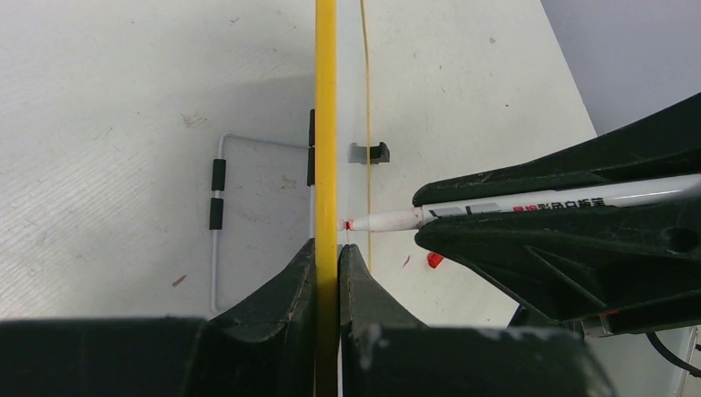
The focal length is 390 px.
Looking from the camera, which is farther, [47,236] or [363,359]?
[47,236]

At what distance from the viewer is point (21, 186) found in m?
0.252

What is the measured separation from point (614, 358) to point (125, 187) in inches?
32.89

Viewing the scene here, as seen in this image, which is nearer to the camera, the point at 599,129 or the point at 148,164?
the point at 148,164

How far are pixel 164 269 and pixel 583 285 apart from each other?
277mm

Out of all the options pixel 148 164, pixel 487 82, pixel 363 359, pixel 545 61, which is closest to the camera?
pixel 363 359

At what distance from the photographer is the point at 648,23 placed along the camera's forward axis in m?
0.625

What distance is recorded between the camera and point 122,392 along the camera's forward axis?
0.030m

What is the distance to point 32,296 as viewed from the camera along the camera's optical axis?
0.249 metres

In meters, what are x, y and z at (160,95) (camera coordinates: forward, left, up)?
(0.306, 0.151, 0.081)

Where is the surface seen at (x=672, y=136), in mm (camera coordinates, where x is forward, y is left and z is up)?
(133, -110, 21)

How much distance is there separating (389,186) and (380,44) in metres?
0.162

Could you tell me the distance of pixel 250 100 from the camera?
1.146 feet

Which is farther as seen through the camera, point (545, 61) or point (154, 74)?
point (545, 61)

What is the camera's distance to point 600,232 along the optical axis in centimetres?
12.7

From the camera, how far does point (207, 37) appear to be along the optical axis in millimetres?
333

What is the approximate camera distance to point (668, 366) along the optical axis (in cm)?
85.0

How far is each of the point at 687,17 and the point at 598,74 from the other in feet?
0.462

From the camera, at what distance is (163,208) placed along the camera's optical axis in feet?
0.984

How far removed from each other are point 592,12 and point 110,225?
0.773 meters

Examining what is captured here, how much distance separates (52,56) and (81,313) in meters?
0.180

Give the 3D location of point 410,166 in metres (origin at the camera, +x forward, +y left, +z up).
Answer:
(0.455, -0.070, 0.037)

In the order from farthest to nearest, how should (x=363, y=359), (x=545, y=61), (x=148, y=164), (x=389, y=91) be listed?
(x=545, y=61) > (x=389, y=91) > (x=148, y=164) > (x=363, y=359)
